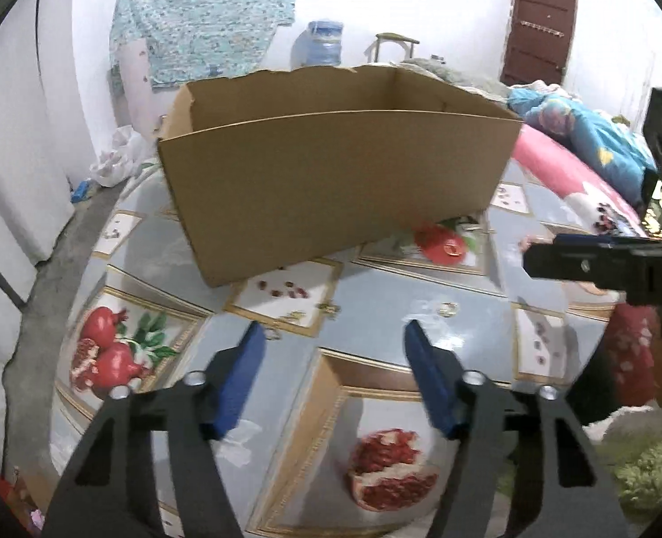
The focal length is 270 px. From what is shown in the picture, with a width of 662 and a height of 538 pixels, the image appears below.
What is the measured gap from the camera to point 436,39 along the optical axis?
65.11 inches

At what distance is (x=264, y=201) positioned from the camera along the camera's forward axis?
151mm

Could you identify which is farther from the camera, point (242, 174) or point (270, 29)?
point (270, 29)

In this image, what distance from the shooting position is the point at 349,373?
0.498 ft

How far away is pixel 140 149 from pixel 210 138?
5.441 ft

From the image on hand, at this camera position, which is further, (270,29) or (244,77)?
(270,29)

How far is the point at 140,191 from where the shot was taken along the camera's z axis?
0.269 meters

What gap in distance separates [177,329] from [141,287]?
57 millimetres

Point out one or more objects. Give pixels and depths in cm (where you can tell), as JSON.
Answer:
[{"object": "open cardboard box", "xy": [333, 165], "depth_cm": 15.1}, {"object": "blue water jug", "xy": [320, 41]}, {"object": "fruit-patterned cloth", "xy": [377, 295], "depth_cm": 19.0}, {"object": "small gold ring", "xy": [452, 248]}, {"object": "brown door", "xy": [538, 27]}]

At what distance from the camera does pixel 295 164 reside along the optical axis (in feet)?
0.459

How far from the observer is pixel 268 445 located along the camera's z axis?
12.1 cm

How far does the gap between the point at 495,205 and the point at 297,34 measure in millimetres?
2025

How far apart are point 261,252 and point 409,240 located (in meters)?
0.126

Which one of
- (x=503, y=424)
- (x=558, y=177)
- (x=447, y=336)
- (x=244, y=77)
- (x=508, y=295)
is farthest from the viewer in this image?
(x=558, y=177)

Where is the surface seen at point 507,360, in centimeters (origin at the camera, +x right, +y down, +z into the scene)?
(12.3, 6.5, 15.5)

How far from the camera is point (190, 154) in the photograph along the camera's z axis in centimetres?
11.2

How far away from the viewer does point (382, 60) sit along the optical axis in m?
1.733

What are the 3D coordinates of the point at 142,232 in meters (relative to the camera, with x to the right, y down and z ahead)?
(-0.186, -0.034, 0.221)
